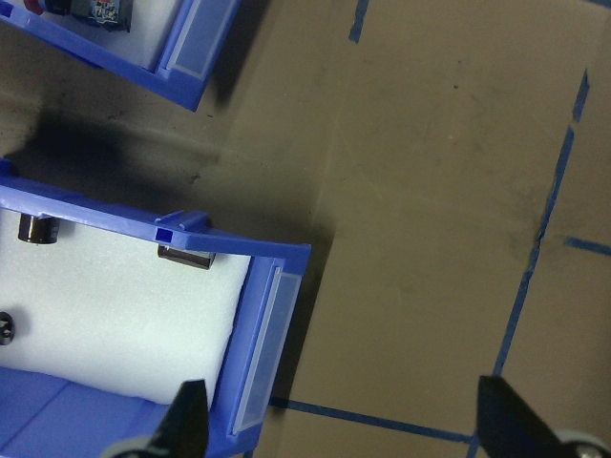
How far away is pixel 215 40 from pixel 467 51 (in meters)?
0.241

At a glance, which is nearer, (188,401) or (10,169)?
(188,401)

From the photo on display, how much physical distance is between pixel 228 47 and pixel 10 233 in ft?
0.865

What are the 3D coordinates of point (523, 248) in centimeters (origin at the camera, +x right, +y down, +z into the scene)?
(22.3, 2.1, 45.9)

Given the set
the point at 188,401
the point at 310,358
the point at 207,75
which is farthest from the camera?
the point at 310,358

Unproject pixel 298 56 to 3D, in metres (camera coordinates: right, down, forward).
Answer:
(-0.011, -0.164, 0.421)

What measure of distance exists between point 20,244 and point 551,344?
54.1cm

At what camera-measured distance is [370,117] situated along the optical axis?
17.02 inches

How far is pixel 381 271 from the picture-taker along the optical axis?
1.485 feet

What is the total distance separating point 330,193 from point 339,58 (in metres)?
0.129

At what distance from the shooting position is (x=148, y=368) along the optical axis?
0.418 m

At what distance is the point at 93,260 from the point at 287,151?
0.208 metres

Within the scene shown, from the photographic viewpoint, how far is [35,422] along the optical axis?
346mm

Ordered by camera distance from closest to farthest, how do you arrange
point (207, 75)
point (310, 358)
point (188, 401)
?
1. point (188, 401)
2. point (207, 75)
3. point (310, 358)

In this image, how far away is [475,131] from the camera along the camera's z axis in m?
0.440

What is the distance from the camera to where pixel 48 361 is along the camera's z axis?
0.411 metres

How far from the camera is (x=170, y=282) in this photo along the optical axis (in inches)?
16.26

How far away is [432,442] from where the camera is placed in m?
0.483

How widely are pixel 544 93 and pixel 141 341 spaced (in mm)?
462

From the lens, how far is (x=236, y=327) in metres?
0.416

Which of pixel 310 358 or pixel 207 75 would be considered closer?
pixel 207 75

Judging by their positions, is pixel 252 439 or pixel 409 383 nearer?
pixel 252 439

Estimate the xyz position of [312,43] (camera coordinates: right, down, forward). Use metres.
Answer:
(0.003, -0.176, 0.420)
